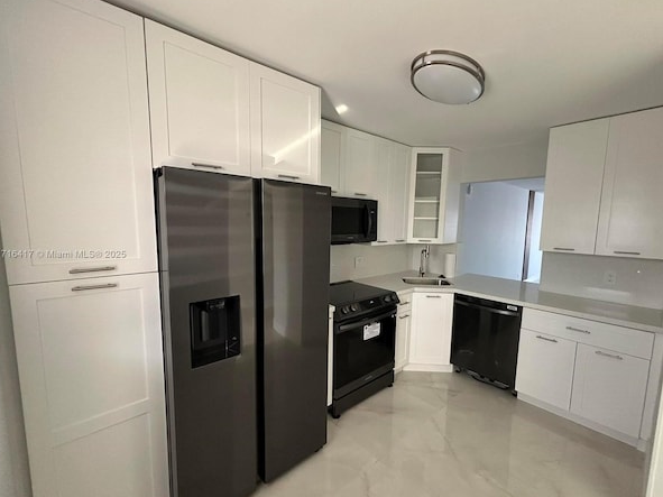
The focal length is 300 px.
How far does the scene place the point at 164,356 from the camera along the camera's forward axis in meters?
1.46

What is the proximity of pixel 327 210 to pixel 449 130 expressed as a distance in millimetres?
1652

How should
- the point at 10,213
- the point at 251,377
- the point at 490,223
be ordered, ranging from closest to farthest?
the point at 10,213
the point at 251,377
the point at 490,223

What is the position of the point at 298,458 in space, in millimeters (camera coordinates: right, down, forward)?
(-203, 1339, 1893)

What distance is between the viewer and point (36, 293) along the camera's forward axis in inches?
45.7

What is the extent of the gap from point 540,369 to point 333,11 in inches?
115

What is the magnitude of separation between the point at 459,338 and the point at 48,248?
3.09 metres

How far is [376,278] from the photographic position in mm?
3411

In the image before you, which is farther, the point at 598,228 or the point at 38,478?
the point at 598,228

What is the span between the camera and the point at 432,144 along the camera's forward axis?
3.26 m

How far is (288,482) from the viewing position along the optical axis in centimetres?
181

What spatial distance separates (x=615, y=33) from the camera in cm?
126

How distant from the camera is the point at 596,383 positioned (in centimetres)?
216

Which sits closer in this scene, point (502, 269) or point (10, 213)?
point (10, 213)

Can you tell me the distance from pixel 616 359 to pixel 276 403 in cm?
239

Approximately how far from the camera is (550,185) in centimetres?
253

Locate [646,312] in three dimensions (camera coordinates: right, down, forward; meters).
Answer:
(2.45, 0.50, 2.23)

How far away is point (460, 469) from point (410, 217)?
2306 millimetres

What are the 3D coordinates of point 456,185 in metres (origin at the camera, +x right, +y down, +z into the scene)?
(1.45, -0.72, 3.45)

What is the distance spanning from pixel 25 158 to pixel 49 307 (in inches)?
21.8

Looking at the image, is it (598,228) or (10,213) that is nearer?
(10,213)

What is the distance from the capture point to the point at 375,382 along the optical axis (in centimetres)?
267

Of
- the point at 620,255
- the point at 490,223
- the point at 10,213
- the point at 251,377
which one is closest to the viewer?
the point at 10,213
